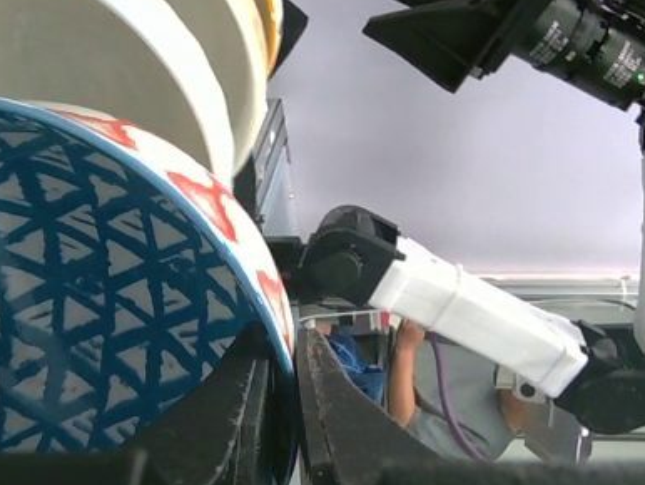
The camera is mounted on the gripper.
viewer distance to the point at (483, 347) - 59.1 cm
the point at (395, 34) depth (from camera) - 47.0 cm
straight-line distance the point at (483, 347) to the point at (614, 0) - 29.5 cm
camera range to the point at (599, 246) - 91.0 cm
